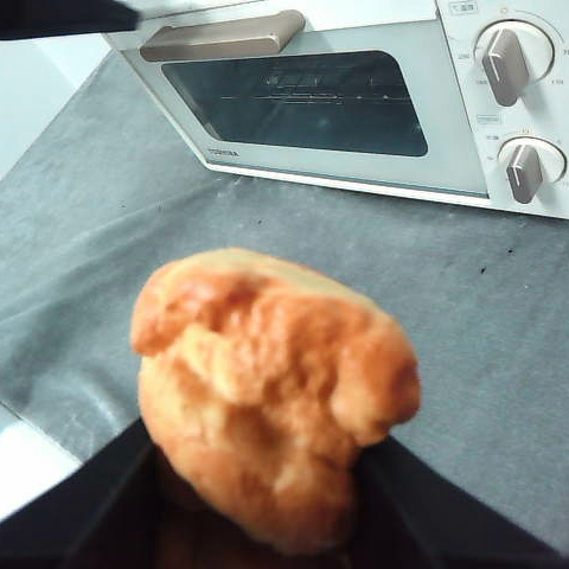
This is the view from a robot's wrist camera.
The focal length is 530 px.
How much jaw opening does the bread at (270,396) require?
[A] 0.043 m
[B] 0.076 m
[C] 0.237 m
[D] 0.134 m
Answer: [A] 0.043 m
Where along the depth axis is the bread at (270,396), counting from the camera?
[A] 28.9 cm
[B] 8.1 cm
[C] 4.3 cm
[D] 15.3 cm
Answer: [B] 8.1 cm
